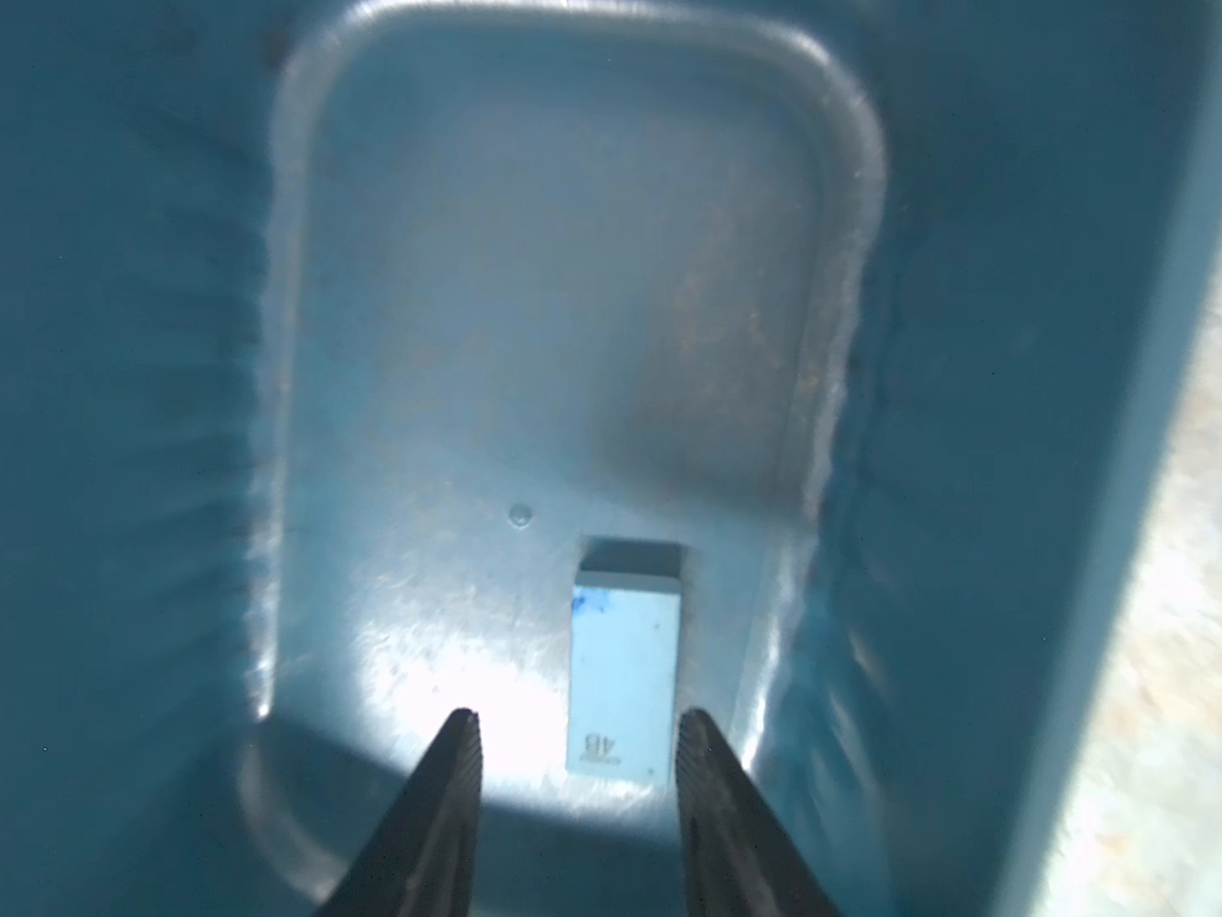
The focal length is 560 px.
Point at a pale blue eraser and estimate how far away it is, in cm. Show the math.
Pixel: (628, 606)
Edges: (616, 779), (627, 575)
Size in pixels = √((627 - 616)² + (779 - 575)²) = 204 px
Actual size ≈ 4.6 cm
Distance from the camera = focal length × actual size / size in pixels = 560 × 4.6 / 204 = 12.6 cm
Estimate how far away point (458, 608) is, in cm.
14.0
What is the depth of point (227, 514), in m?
0.137
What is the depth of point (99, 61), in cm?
9.5
